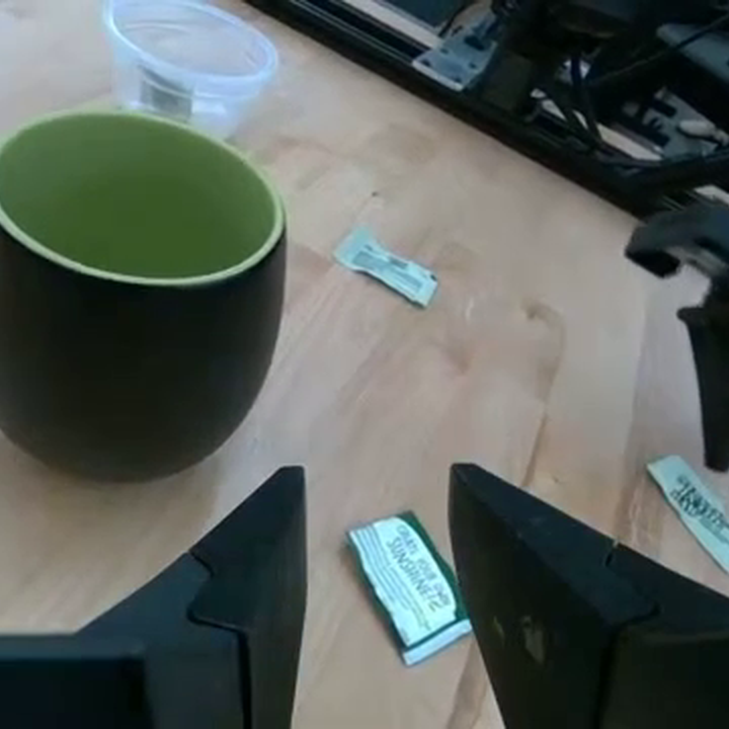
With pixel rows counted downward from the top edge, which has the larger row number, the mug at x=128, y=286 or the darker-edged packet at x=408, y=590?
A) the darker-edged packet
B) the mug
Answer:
A)
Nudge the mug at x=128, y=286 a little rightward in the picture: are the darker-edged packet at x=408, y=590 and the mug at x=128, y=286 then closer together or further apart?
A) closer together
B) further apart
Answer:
A)
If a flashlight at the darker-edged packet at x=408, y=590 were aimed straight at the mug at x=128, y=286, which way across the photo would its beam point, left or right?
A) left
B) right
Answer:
A)
